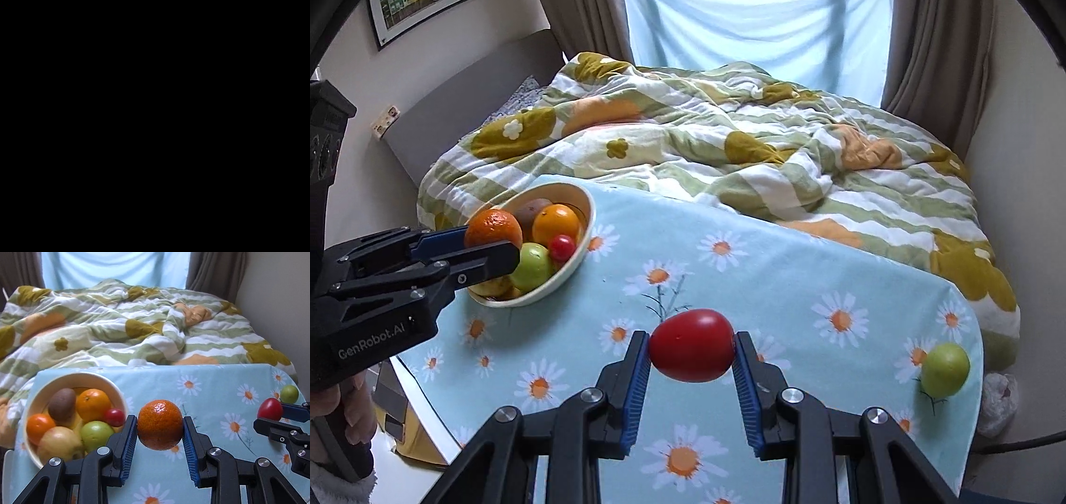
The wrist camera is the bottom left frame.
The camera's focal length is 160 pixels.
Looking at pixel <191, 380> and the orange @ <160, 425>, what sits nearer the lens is the orange @ <160, 425>.
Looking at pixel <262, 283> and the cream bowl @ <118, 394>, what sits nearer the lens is the cream bowl @ <118, 394>.
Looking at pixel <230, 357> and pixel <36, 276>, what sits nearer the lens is pixel <230, 357>.
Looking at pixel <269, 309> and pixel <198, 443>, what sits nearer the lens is pixel <198, 443>.
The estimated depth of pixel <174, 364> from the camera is 60.7 cm.
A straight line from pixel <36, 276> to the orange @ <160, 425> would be 152.9 cm long.
